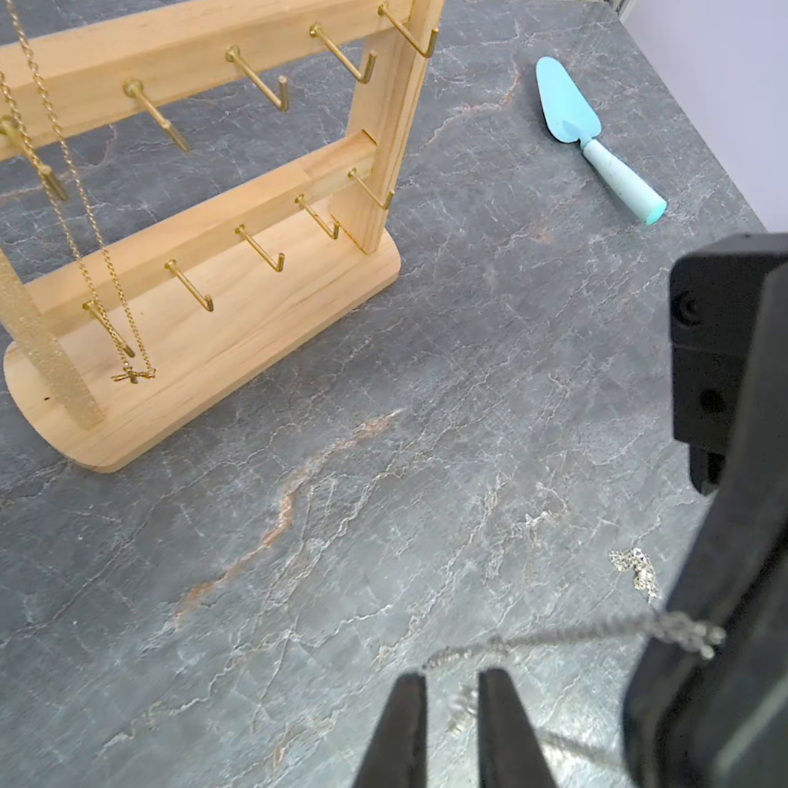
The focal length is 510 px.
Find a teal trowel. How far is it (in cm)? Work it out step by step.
Position in the image: (574, 122)
Endpoints: (536, 72), (651, 223)
Size in pixels = √((651 - 536)² + (223 - 72)²) = 190 px
True size ≈ 19.3 cm
Depth = focal length × true size / size in pixels = 510 × 19.3 / 190 = 51.8 cm
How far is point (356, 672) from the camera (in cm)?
28.5
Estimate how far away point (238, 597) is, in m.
0.28
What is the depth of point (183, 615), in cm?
26.9
